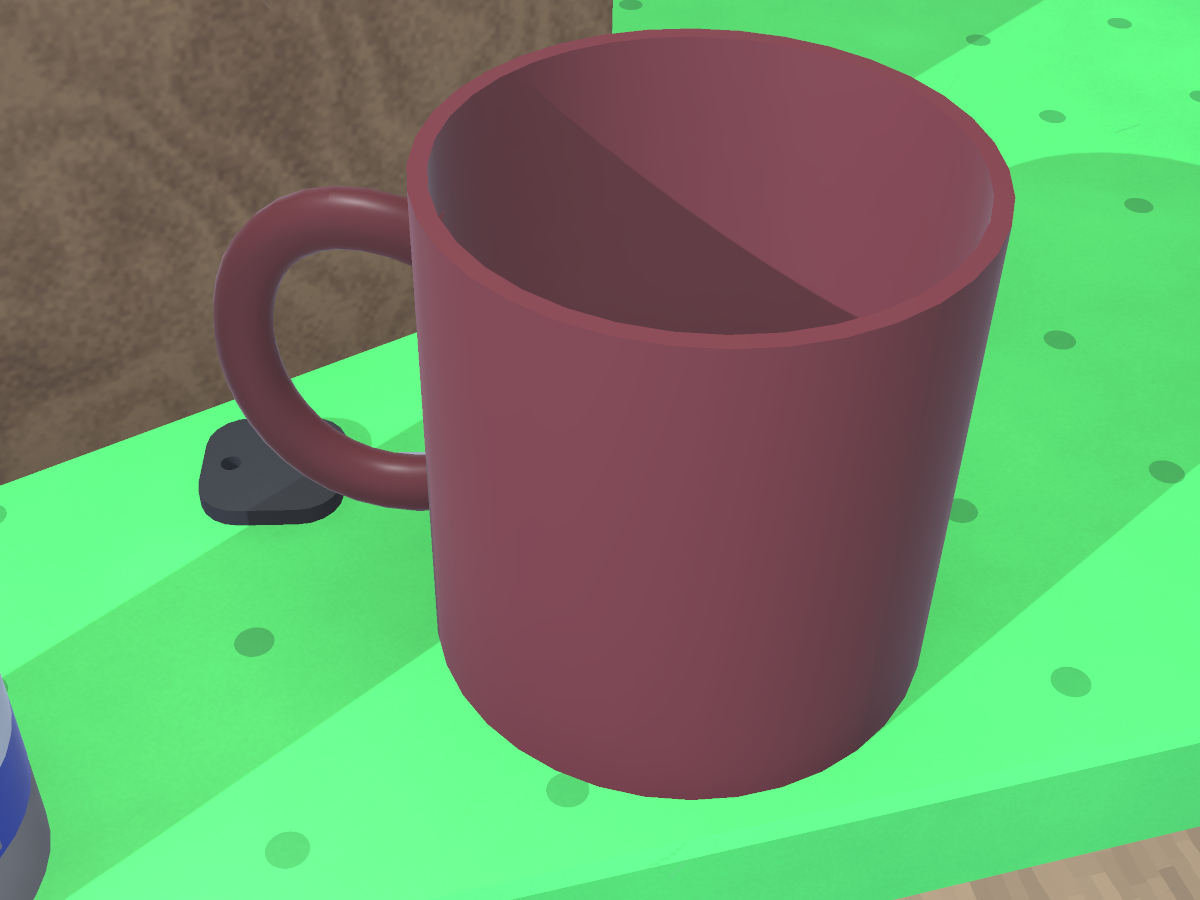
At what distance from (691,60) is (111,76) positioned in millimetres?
101

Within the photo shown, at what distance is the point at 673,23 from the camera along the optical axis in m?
0.47

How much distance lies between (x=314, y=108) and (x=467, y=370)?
10.6cm

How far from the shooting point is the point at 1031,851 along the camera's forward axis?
285 millimetres

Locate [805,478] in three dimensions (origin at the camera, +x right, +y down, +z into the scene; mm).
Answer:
(28, 4, 221)

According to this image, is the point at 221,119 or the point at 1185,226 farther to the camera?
the point at 1185,226

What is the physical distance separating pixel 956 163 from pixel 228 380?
124 millimetres

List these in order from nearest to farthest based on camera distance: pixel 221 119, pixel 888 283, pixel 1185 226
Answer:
pixel 888 283, pixel 221 119, pixel 1185 226

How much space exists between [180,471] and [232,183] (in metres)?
0.06

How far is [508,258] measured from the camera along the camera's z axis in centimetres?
28.0

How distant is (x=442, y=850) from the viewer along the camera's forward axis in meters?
0.26

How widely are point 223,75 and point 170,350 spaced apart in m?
0.06

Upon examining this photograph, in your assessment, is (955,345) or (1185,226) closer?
(955,345)

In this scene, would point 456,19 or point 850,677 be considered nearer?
point 850,677

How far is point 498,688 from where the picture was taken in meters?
0.27

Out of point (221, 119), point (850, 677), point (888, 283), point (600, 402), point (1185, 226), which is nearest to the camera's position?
point (600, 402)

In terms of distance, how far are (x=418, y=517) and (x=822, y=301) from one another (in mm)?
87

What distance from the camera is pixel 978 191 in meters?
0.24

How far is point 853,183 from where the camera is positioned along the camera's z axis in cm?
27.5

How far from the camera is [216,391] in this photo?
0.34 meters

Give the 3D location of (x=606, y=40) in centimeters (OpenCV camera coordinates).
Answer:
(0.1, -6.7, 26.7)

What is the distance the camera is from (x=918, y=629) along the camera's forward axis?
27.0 cm

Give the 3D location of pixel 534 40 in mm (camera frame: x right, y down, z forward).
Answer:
(-13, -83, 332)
